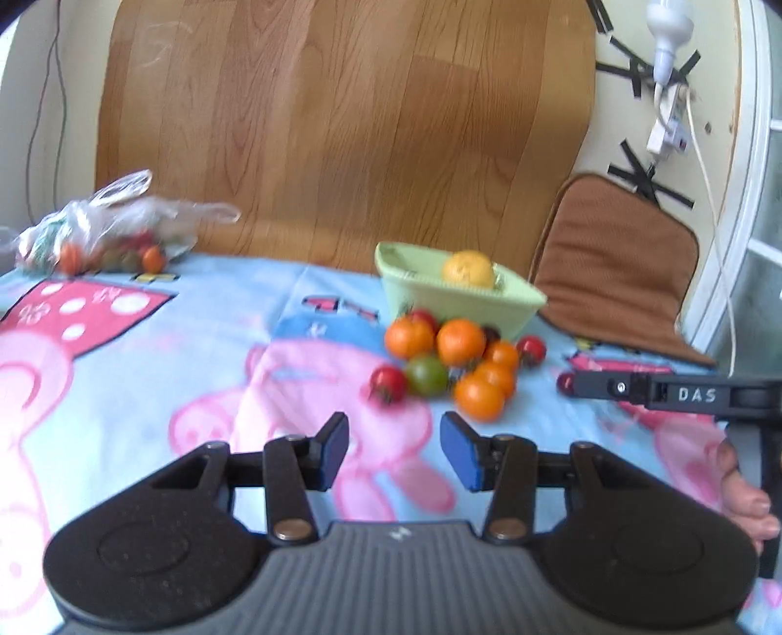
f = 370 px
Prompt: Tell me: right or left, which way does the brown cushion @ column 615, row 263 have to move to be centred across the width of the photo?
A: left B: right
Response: A

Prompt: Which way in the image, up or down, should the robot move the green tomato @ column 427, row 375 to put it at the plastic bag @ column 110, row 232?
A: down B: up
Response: B

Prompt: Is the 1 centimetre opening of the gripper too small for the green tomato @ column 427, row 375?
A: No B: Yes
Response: B

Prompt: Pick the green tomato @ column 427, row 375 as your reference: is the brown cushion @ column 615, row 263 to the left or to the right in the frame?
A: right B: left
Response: A

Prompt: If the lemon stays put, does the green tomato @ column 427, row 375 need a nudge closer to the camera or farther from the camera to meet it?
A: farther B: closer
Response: A

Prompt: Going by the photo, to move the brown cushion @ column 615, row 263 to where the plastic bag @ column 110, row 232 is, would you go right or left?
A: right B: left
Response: B

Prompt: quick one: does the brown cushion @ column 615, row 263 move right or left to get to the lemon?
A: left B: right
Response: A

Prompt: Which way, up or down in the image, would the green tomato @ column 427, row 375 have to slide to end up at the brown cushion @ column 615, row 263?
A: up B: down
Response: A

